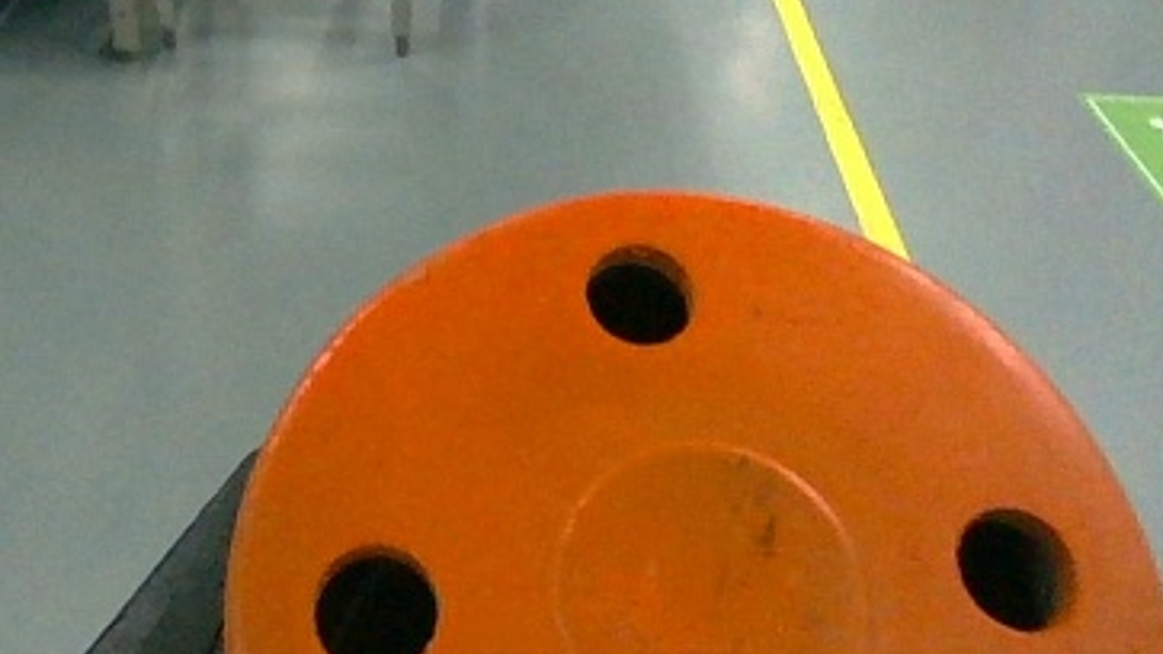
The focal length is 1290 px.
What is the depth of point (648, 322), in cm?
7.1
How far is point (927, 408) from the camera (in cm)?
6.6
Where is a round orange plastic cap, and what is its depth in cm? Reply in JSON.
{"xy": [687, 581], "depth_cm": 6.6}
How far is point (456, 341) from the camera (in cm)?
6.8
